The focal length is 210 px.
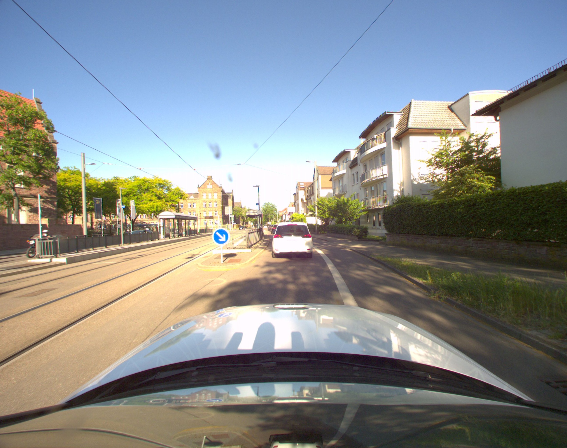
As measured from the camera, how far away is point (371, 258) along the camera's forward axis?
9.05 meters

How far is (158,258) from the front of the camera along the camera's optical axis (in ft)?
35.9

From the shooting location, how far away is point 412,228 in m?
10.6

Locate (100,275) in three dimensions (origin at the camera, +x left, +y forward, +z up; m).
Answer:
(6.33, 7.19, -1.77)

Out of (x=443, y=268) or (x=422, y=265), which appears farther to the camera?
(x=422, y=265)

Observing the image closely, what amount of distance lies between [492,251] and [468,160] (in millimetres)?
8582

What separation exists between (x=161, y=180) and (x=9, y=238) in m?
32.5

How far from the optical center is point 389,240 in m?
12.6

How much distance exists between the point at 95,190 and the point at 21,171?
27.2 meters

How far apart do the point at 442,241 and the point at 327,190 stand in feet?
117

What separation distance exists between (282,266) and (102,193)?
54.0m

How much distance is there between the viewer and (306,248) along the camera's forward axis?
8974 mm

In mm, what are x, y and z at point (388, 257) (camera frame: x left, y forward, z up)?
(-3859, 8080, -1316)

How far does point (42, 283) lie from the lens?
645 cm

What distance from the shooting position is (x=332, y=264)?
8053 mm

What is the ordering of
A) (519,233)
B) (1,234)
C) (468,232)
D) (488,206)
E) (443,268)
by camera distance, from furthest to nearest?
1. (1,234)
2. (468,232)
3. (488,206)
4. (519,233)
5. (443,268)

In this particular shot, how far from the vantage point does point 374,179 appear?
20.7 m

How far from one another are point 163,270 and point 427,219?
435 inches

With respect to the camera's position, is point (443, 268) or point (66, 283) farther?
point (66, 283)

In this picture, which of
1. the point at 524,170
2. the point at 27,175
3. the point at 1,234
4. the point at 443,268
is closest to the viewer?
the point at 443,268

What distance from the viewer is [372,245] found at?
1282 cm

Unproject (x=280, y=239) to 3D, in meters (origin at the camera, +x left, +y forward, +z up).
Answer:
(0.30, 9.01, -0.70)

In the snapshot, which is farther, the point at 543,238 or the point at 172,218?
the point at 172,218
